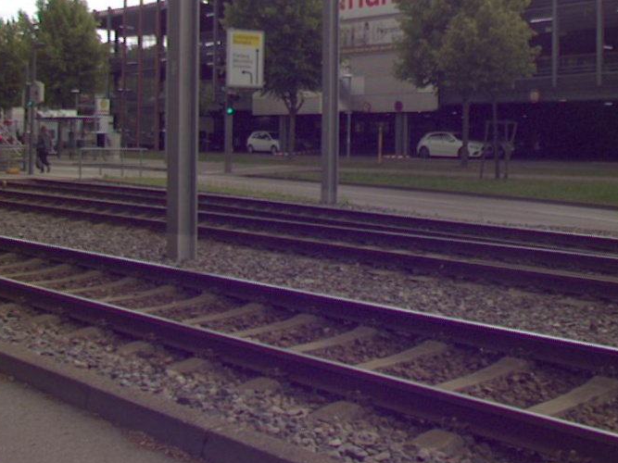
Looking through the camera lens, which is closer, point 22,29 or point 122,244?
point 122,244

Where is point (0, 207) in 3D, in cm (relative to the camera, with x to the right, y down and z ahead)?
(-595, -48, 1817)

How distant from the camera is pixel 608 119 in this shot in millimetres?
64946

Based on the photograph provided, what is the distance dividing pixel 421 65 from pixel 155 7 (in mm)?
36015

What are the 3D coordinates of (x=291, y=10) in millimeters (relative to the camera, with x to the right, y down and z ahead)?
(-803, -9810, 41457)

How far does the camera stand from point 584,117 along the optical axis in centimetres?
6310

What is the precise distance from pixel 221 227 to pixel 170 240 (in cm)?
70

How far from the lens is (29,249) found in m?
11.1

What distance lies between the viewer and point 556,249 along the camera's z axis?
34.2 feet

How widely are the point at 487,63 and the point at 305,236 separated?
18.9 metres

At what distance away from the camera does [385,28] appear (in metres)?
49.9

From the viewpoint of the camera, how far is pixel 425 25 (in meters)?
35.8

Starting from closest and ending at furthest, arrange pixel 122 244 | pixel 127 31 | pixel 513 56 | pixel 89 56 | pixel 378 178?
pixel 122 244
pixel 513 56
pixel 378 178
pixel 89 56
pixel 127 31

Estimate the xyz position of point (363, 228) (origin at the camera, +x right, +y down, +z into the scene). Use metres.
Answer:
(0.82, -0.06, 13.86)

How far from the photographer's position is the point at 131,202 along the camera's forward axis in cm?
1986

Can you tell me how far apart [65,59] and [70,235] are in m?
49.5

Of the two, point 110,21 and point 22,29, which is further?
point 110,21

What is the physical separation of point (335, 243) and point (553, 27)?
109ft

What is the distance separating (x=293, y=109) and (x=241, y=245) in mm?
32764

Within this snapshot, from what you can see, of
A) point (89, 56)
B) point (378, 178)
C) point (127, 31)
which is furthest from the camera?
point (127, 31)

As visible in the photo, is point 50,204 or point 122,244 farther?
point 50,204

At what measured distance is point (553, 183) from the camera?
2810 centimetres

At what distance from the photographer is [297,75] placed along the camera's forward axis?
1679 inches
